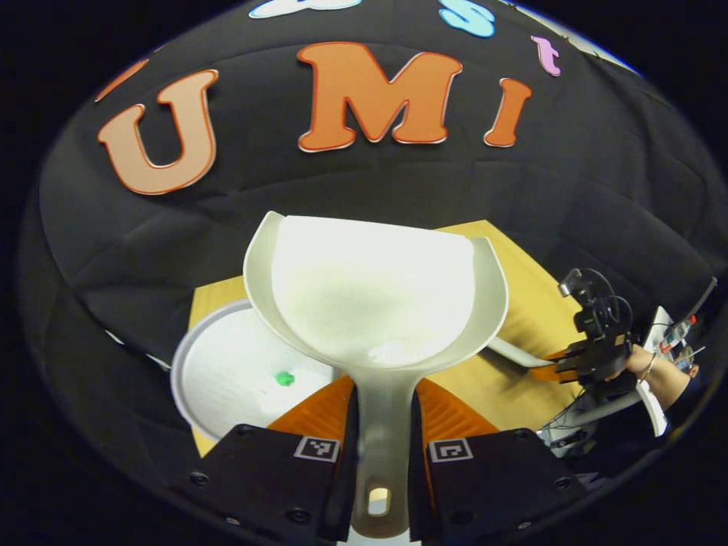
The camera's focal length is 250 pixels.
Prompt: From this vantage point, how far off is the pale dustpan seen at (380, 296), in cm?
Response: 17.0 centimetres

Prompt: From this vantage point, how far off is the surface at (387, 359), in cm?
Response: 14.8 centimetres

Prompt: From this vantage point, how far off is the surface at (305, 295), in cm?
Response: 16.4 centimetres

Prompt: From this vantage point, how far off is the surface at (462, 432), in cm?
Response: 7.0 centimetres

